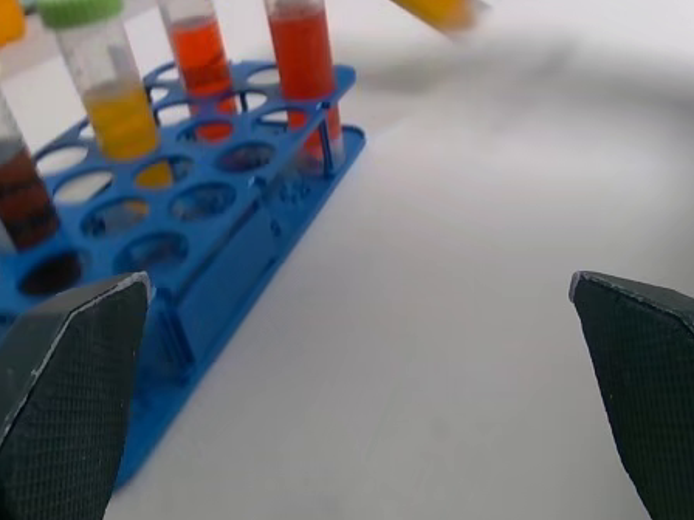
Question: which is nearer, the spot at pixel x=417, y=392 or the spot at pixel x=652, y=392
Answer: spot at pixel x=652, y=392

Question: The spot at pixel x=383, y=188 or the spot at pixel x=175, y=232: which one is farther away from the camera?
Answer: spot at pixel x=383, y=188

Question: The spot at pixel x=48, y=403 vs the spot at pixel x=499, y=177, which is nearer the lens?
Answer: spot at pixel x=48, y=403

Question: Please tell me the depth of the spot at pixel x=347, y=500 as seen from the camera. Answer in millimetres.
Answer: 183

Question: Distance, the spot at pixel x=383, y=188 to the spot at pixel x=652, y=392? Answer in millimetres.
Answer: 240

